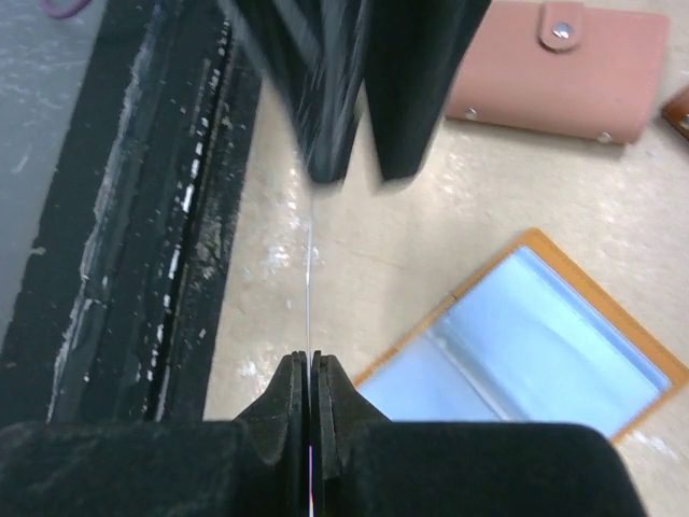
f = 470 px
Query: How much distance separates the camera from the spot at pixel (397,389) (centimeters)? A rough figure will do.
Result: 25 cm
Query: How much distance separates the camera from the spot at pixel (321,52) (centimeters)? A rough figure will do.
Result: 12 cm
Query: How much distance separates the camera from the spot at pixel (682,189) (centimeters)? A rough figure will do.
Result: 26 cm
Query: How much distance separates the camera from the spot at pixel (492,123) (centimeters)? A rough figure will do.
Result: 28 cm
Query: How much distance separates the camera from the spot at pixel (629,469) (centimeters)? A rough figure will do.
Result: 23 cm
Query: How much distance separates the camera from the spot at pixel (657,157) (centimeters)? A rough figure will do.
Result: 27 cm
